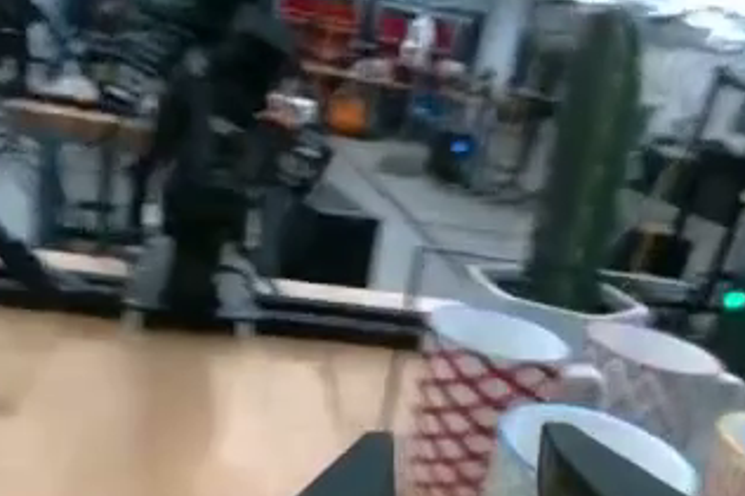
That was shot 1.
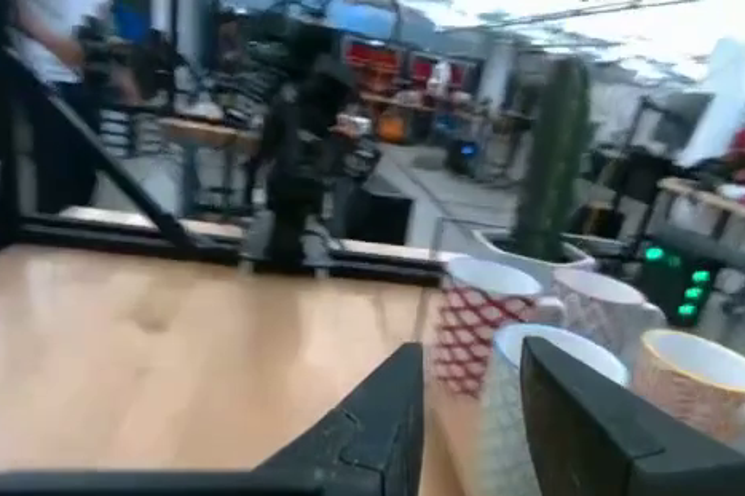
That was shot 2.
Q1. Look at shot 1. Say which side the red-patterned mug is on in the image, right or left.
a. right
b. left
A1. a

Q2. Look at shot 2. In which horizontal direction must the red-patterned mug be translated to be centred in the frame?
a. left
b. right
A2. a

